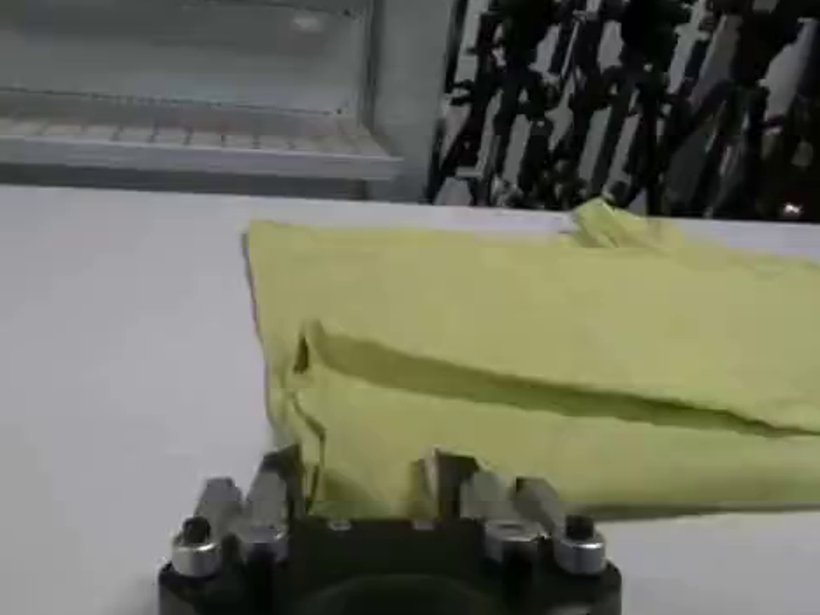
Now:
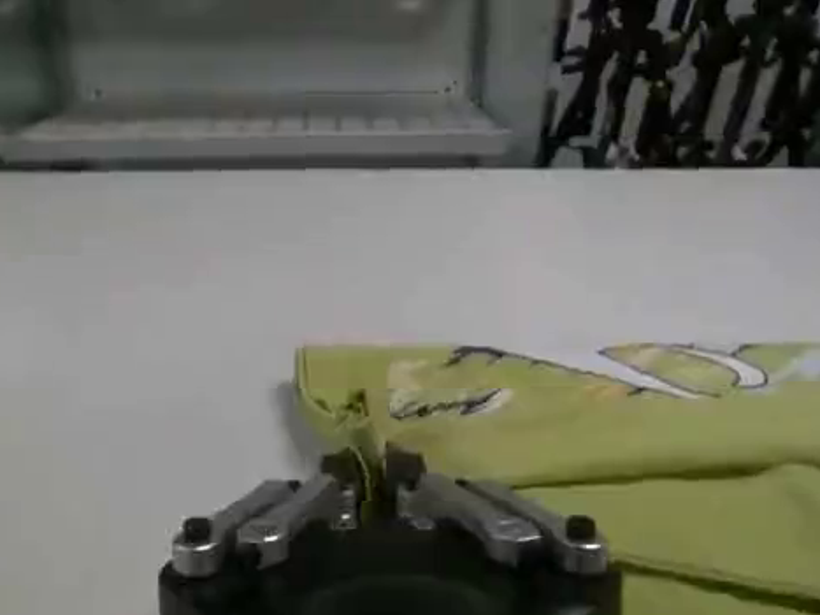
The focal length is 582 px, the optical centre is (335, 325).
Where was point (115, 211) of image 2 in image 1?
out of view
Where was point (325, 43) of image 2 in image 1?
[213, 51]
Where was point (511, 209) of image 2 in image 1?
[405, 254]
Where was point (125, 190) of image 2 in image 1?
out of view
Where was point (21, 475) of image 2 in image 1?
out of view
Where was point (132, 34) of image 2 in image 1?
out of view
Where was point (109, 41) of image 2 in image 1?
out of view
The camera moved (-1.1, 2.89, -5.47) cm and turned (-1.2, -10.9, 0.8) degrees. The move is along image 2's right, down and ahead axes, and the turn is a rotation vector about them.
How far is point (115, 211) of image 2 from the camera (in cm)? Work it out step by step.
In image 1: out of view, so can't triangulate
Estimated depth ≈ 46.3 cm
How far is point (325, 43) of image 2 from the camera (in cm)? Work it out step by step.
In image 1: (213, 51)
Lens distortion: small
With the camera's turn undone = (213, 51) rotated by (1.2, 10.9, -0.8) degrees = (321, 43)
Shift in x = 321 − 325 = -4 px, too small to triangulate
Estimated depth ≈ 125.1 cm
